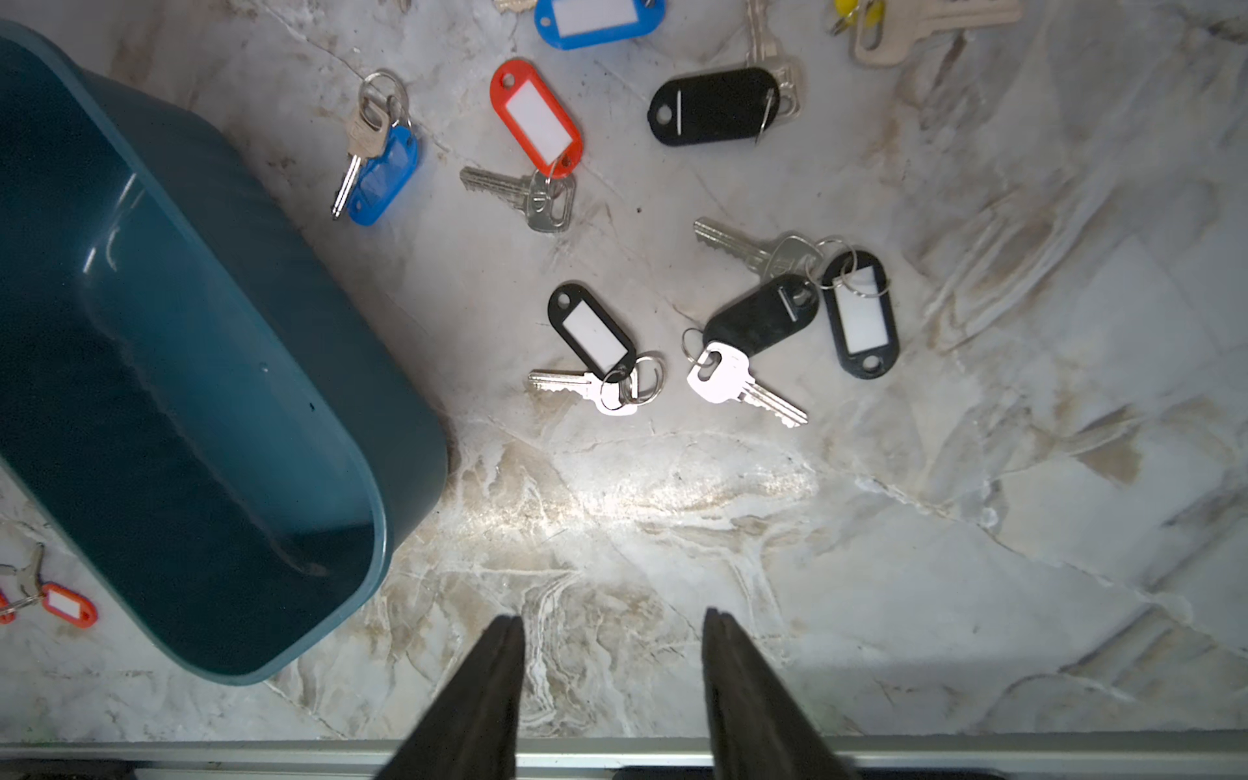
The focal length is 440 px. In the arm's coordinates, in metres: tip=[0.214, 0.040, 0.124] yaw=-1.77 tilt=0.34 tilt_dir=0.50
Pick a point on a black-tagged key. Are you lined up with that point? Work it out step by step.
Black-tagged key: pixel (708, 106)
Spot straight below the gripper: (672, 453)
Error right in the picture ~ 0.010 m
Error up in the picture ~ 0.133 m
Picture right, in the arm's axes = (cos(yaw), sin(yaw)) = (cos(-1.77), sin(-1.77)) = (-0.198, -0.980)
Picture up, in the arm's axes = (-sin(yaw), cos(yaw)) = (0.980, -0.198)
Move = error right * picture right + error up * picture up = 0.010 * (-0.198, -0.980) + 0.133 * (0.980, -0.198) = (0.128, -0.036) m
Target = tip + move = (0.214, 0.040) + (0.128, -0.036) = (0.342, 0.004) m
Distance to move = sqrt(0.128**2 + (-0.036)**2) = 0.133 m
Lined up (within 0.02 m)? 0.133 >= 0.02, so no
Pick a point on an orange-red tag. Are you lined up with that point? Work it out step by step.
Orange-red tag: pixel (530, 112)
Spot straight below the gripper: (672, 453)
Error right in the picture ~ -0.061 m
Error up in the picture ~ 0.136 m
Picture right, in the arm's axes = (cos(yaw), sin(yaw)) = (cos(-1.77), sin(-1.77)) = (-0.198, -0.980)
Picture up, in the arm's axes = (-sin(yaw), cos(yaw)) = (0.980, -0.198)
Move = error right * picture right + error up * picture up = -0.061 * (-0.198, -0.980) + 0.136 * (0.980, -0.198) = (0.145, 0.033) m
Target = tip + move = (0.214, 0.040) + (0.145, 0.033) = (0.359, 0.073) m
Distance to move = sqrt(0.145**2 + 0.033**2) = 0.149 m
Lined up (within 0.02 m)? 0.149 >= 0.02, so no
